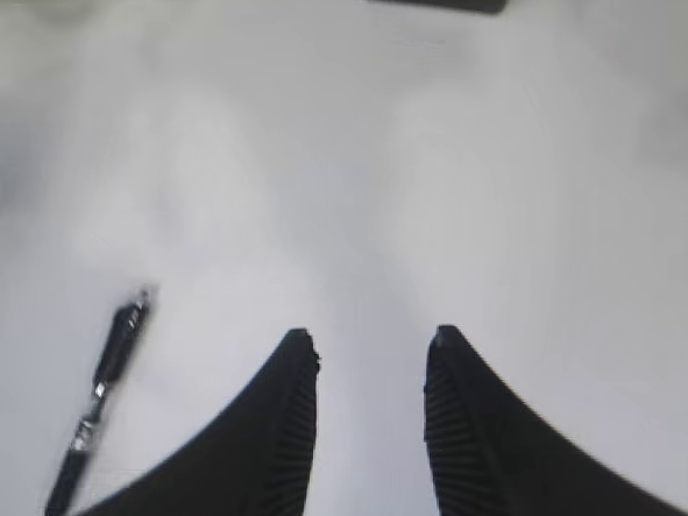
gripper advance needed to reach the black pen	15.4 cm
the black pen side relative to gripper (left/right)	left
